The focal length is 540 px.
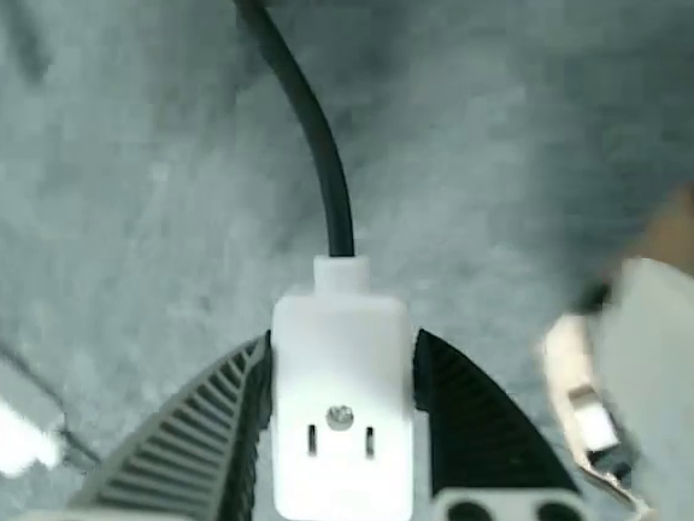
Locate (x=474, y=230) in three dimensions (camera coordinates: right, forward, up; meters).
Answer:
(0.043, 0.182, 0.010)

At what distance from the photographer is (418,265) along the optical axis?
0.19m

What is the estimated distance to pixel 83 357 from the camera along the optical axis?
0.21m

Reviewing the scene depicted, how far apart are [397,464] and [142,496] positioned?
56mm

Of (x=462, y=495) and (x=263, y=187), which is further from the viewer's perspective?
(x=263, y=187)

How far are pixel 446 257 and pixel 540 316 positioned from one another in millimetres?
42

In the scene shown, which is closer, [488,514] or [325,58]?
[488,514]

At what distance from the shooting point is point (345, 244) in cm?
12.8

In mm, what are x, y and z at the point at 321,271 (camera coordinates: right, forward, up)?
(-6, 120, -3)

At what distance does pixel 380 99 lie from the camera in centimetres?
16.7

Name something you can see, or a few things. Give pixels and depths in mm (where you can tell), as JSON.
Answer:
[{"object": "black cord", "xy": [317, 138]}, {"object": "white outlet socket", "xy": [342, 416], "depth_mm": 119}]

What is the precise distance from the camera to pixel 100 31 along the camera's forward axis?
0.16 metres

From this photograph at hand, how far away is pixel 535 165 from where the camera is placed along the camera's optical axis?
0.17 m

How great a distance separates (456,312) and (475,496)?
0.399ft

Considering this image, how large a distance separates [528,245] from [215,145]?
10.9 cm

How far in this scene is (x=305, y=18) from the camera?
0.521ft

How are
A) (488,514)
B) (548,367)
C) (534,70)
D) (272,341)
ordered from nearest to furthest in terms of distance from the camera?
(488,514) → (272,341) → (534,70) → (548,367)

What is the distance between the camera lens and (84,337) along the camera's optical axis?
211 millimetres
